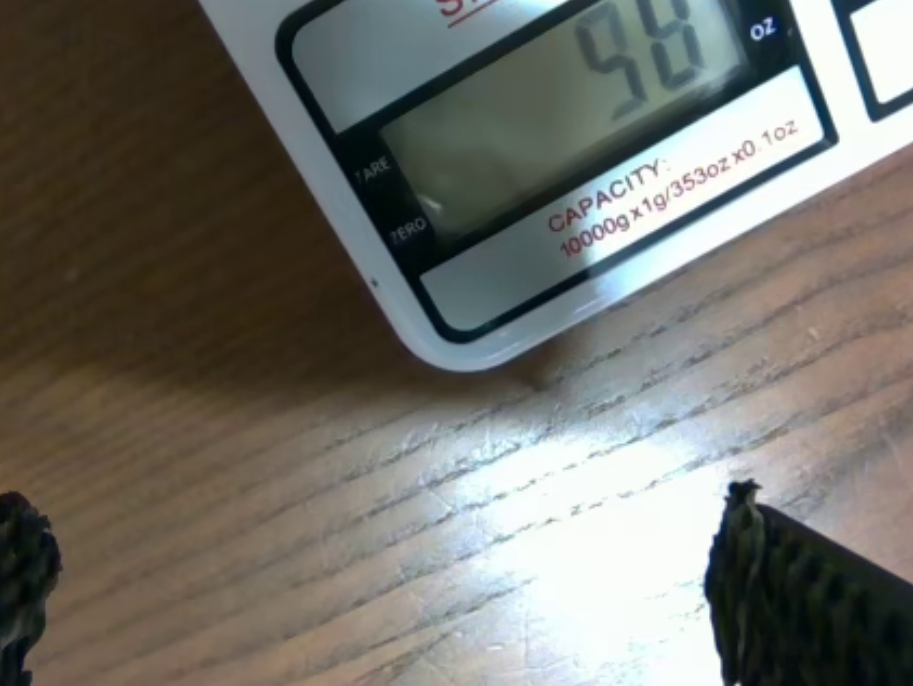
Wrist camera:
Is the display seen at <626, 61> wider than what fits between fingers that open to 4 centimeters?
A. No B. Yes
A.
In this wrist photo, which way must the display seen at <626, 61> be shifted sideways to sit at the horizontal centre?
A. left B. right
A.
